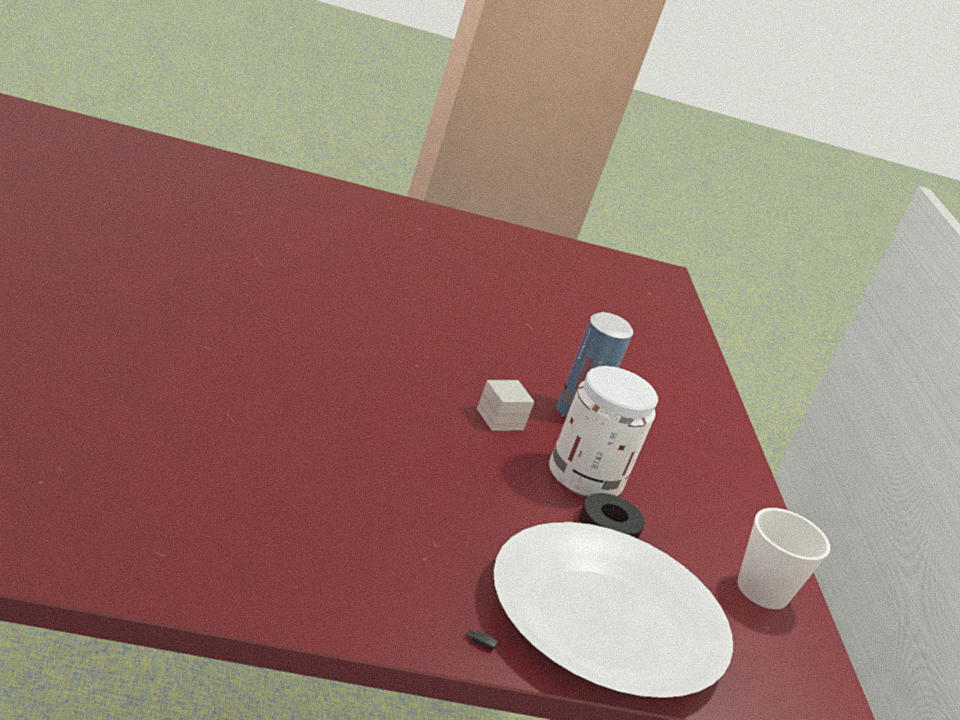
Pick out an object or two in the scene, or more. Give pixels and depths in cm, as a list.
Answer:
- plate (613,609): 135.8 cm
- cube (505,405): 156.9 cm

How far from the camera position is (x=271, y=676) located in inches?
89.82

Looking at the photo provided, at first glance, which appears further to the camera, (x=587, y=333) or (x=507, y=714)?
(x=507, y=714)

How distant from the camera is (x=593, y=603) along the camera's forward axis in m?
1.36

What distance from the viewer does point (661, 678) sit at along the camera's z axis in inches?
50.40

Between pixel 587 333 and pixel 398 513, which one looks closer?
pixel 398 513

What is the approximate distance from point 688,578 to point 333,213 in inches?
32.35

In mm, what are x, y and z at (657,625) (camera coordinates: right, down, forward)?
(177, 265, 1357)

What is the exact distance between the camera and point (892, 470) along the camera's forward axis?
2.03 m

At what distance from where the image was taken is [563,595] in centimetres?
135.3

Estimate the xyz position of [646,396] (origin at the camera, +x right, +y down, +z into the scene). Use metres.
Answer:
(0.183, 0.040, 1.494)

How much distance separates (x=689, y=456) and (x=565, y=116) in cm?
160.2

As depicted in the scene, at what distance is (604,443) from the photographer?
148.1 centimetres

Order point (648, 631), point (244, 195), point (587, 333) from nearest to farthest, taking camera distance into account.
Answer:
point (648, 631) → point (587, 333) → point (244, 195)

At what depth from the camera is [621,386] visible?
1.50 m

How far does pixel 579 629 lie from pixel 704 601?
151mm

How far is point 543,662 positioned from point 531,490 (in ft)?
0.90

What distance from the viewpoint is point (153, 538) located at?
125.0 centimetres
